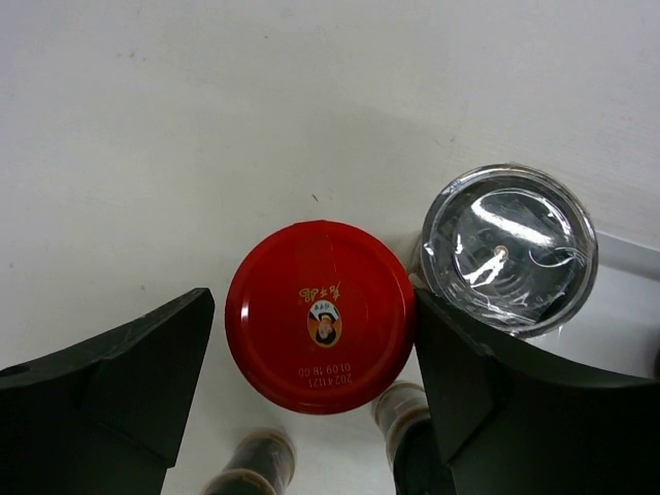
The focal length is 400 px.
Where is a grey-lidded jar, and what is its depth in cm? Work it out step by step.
Location: (509, 248)
Endpoints: (431, 206), (592, 287)
Apparent size = √((592 - 431)² + (287 - 206)²) = 180 px
True size ≈ 6.3 cm
Distance = focal length · true size / apparent size = 400 · 6.3 / 180 = 14.0 cm
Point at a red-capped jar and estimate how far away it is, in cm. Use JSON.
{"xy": [320, 315], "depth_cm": 13.3}
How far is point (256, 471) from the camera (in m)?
0.195
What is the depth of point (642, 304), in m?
0.261
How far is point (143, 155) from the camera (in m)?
0.292
